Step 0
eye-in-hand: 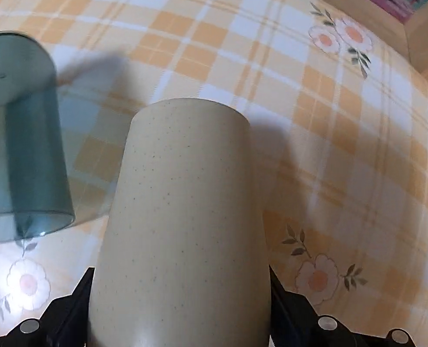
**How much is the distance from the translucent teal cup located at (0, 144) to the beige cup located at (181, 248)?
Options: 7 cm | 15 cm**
7 cm

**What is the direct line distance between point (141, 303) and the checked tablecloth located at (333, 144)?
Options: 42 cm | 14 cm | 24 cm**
14 cm

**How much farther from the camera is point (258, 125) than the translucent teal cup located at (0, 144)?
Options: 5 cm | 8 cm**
8 cm

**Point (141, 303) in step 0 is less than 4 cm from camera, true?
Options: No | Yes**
No

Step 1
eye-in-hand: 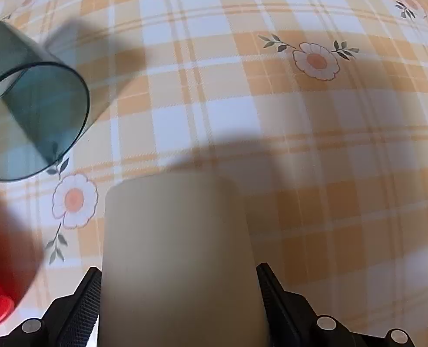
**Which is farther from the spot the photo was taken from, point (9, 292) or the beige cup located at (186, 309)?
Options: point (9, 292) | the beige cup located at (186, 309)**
point (9, 292)

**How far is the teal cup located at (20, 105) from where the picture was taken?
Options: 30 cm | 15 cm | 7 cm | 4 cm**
15 cm

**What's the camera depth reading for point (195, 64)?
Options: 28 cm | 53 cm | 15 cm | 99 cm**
15 cm

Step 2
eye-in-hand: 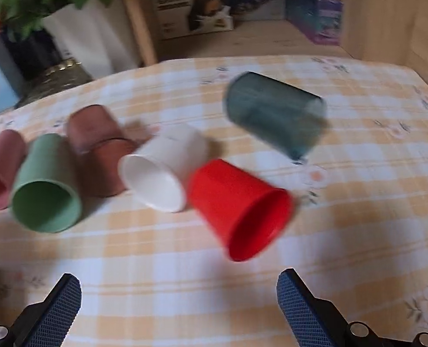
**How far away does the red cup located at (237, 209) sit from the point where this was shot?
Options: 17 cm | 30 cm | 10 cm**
17 cm

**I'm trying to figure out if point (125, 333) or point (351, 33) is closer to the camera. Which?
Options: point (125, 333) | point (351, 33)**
point (125, 333)

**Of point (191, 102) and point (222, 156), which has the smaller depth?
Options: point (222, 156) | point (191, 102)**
point (222, 156)

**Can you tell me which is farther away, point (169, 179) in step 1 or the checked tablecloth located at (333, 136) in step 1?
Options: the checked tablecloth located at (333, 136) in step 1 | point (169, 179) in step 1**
the checked tablecloth located at (333, 136) in step 1

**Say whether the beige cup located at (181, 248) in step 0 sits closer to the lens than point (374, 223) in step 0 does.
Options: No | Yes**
Yes

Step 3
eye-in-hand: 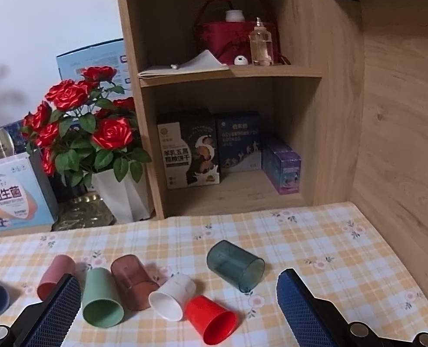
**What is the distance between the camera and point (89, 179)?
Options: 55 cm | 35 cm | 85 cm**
55 cm

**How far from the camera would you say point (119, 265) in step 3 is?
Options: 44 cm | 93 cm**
44 cm

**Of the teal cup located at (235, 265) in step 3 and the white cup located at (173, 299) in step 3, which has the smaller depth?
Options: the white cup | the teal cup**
the white cup

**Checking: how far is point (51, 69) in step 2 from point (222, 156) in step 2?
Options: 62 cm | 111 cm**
62 cm

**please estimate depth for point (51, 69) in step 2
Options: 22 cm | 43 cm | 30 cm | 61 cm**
61 cm

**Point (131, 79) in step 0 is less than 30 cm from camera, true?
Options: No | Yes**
Yes

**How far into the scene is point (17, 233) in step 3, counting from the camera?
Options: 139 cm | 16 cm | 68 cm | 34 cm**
68 cm

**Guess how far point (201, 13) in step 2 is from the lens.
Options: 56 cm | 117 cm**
56 cm

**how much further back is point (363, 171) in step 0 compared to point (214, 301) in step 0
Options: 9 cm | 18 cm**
9 cm

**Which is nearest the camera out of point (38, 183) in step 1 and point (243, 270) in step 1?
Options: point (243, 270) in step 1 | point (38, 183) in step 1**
point (243, 270) in step 1

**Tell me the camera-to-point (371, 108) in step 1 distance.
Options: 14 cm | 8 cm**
14 cm

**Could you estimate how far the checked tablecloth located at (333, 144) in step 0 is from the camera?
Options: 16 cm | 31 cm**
16 cm

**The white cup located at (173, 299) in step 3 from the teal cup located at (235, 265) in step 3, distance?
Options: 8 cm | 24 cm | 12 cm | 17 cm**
12 cm

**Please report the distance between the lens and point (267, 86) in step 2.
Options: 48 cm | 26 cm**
26 cm

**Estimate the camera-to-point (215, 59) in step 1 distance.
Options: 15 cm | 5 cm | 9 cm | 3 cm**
15 cm

